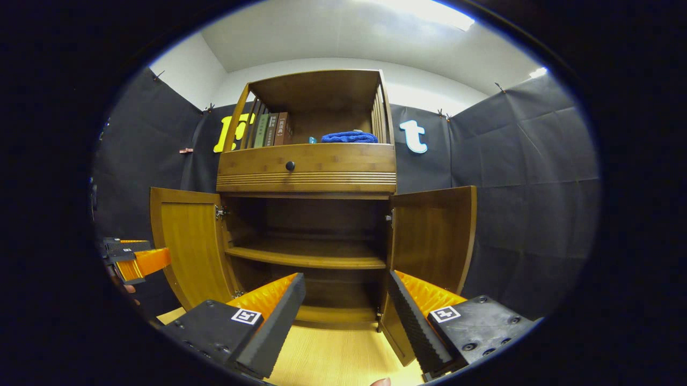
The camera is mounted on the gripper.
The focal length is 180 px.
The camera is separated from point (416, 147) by 114.1cm.
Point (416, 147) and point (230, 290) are 142.8cm apart.
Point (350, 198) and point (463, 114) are 131.8cm apart.
